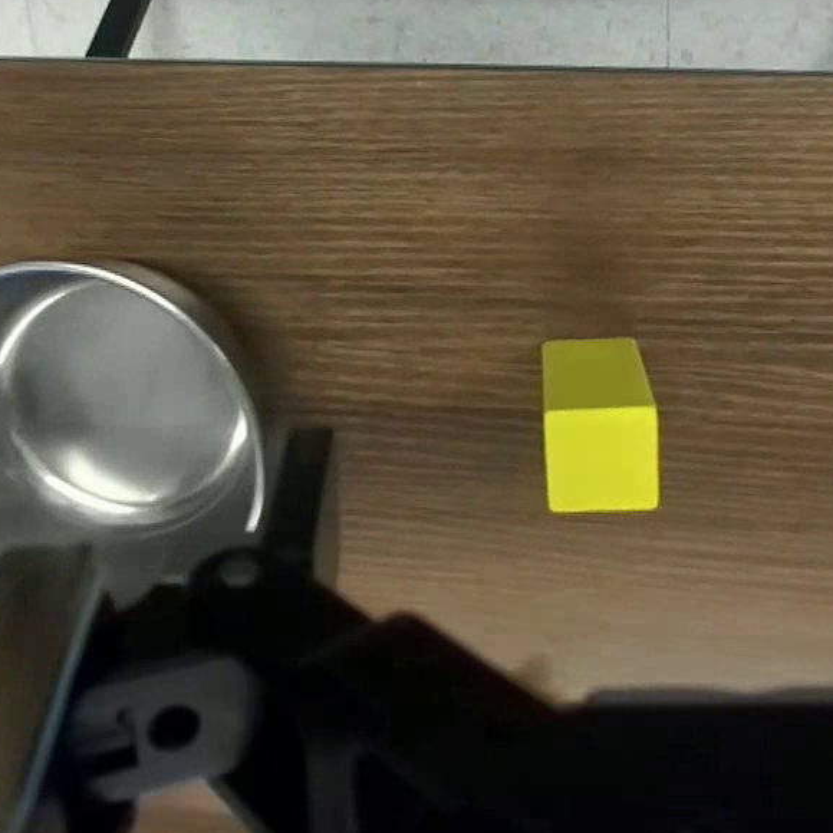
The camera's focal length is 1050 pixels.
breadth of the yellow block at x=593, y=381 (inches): 1.2
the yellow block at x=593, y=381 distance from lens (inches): 11.7
